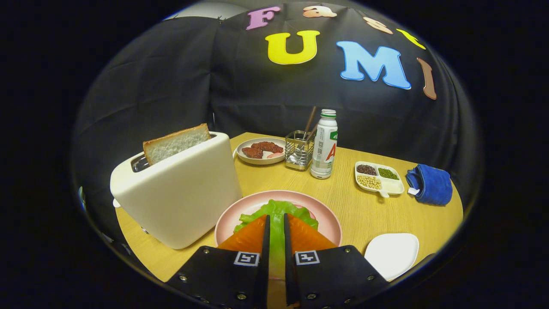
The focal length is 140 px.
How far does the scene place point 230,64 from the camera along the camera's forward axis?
2.217 ft

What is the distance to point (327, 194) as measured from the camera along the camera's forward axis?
1.075 ft

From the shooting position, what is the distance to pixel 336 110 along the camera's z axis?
1.950 ft

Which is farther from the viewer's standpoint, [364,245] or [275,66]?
[275,66]

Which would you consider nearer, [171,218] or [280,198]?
[171,218]

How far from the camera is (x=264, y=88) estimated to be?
69.3 centimetres

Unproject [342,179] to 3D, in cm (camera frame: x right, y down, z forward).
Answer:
(19.0, 6.4, 38.2)

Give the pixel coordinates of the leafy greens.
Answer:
(274, 209)

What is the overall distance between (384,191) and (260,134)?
27.30 inches

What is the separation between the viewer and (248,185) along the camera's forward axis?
375mm

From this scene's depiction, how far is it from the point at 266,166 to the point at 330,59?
656 millimetres

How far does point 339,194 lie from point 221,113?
93.6cm

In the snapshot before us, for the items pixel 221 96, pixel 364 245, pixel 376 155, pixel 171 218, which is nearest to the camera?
pixel 171 218

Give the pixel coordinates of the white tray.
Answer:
(392, 253)

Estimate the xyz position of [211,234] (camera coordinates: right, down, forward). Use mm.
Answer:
(-134, 169, 219)

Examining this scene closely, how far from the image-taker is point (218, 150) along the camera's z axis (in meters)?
0.212

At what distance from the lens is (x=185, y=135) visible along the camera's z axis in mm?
168

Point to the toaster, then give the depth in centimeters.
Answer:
(180, 189), 16.0 centimeters

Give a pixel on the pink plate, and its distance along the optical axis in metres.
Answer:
(330, 223), 0.220 metres

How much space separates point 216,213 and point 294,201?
0.159 metres

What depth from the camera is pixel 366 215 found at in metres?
0.245

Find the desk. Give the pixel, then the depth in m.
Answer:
(364,206), 0.272 m
